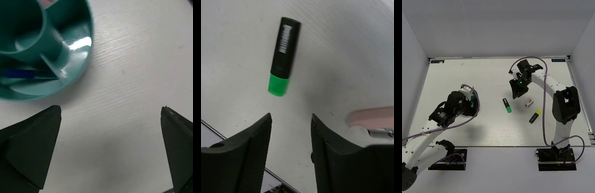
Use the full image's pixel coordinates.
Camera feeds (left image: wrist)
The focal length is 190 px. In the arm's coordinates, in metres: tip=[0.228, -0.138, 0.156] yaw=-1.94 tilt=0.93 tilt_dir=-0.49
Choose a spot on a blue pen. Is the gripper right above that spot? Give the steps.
Blue pen: at (8, 72)
Spot straight below the gripper: (99, 102)
Offset right in the image ≈ -0.103 m
Offset up in the image ≈ 0.035 m
Image right, in the arm's axes = (cos(yaw), sin(yaw)) = (cos(-1.94), sin(-1.94)) = (-0.361, -0.933)
Image up, in the arm's axes = (-sin(yaw), cos(yaw)) = (0.933, -0.361)
Move = offset right * image right + offset up * image up = -0.103 * (-0.361, -0.933) + 0.035 * (0.933, -0.361) = (0.070, 0.083) m
Goal = tip + move = (0.228, -0.138) + (0.070, 0.083) = (0.298, -0.055) m
Distance to move = sqrt(0.070^2 + 0.083^2) = 0.109 m
Lined up (within 0.02 m)? 0.109 >= 0.02, so no
